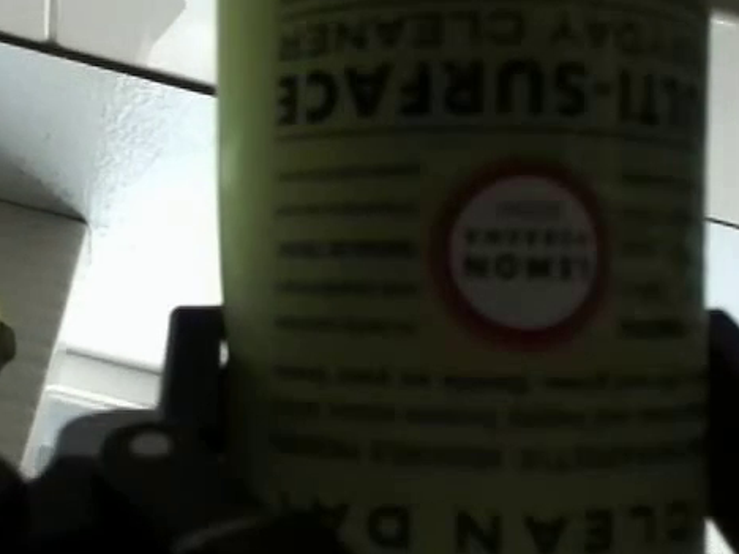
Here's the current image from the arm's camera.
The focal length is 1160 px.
Operator: depth of the bottle seen at (468,63)
[cm]
Robot: 13.1
Operator: For the log: distance between the bottle seen at (468,63) and pixel (176,62) (cm)?
Robot: 30.4
Operator: Which object lies further away from the lens, pixel (93,79) or pixel (264,209)?
Robot: pixel (93,79)
Operator: What's the as-the-crow-flies distance from pixel (92,82) to pixel (191,458) (cm)?
Robot: 34.4
